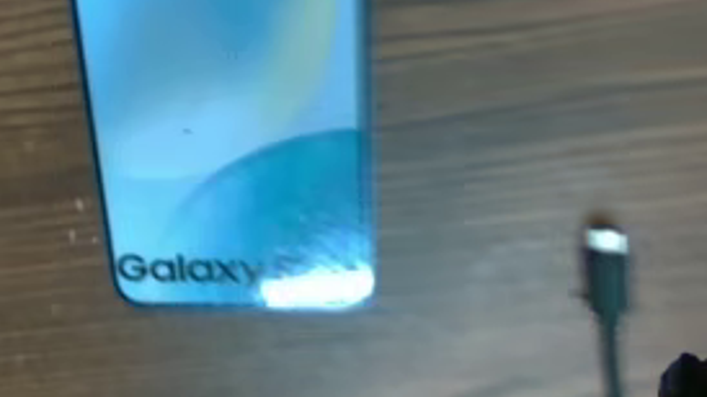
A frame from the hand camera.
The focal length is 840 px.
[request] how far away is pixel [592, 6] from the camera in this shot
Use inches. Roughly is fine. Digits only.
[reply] 8
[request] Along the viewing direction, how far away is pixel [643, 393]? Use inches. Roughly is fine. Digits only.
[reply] 11
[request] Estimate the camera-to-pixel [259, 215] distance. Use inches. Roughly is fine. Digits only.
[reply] 9
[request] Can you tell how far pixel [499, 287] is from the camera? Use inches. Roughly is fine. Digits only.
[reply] 10
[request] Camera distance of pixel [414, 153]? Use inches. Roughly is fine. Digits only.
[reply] 9
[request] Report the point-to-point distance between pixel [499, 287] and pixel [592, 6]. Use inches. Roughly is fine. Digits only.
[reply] 3
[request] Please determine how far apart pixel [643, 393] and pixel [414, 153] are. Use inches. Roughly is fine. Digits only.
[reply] 4
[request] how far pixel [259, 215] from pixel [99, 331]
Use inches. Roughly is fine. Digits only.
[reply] 3
